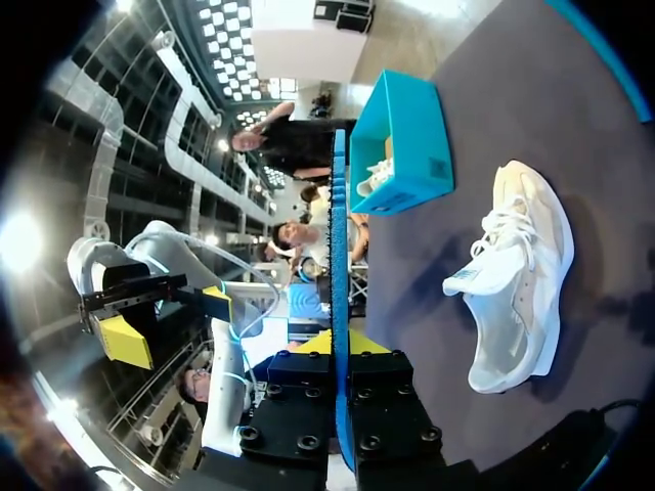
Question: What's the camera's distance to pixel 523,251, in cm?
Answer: roughly 15.5 centimetres

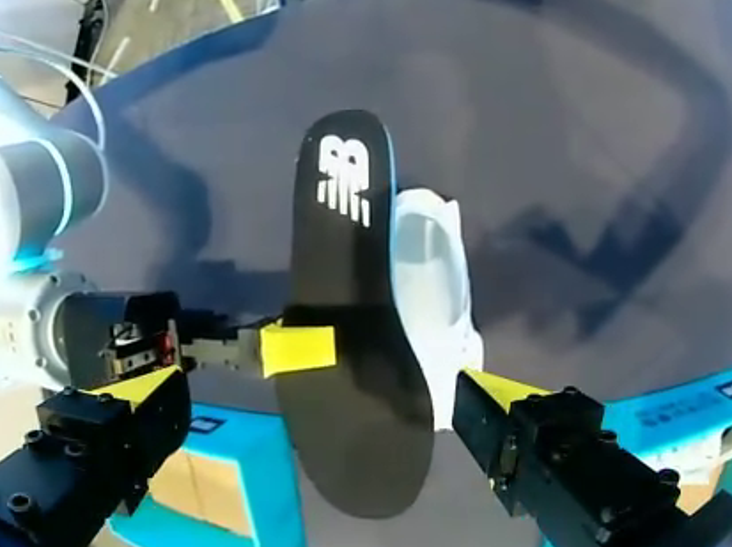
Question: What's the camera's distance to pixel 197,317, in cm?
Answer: roughly 22.9 centimetres

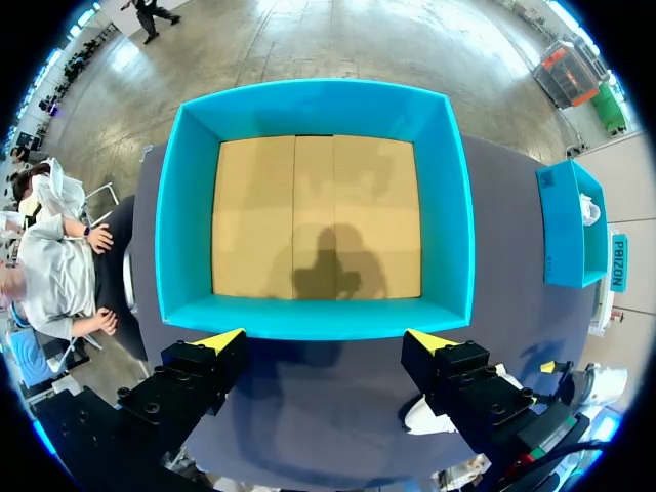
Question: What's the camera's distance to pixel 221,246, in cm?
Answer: roughly 33.8 centimetres

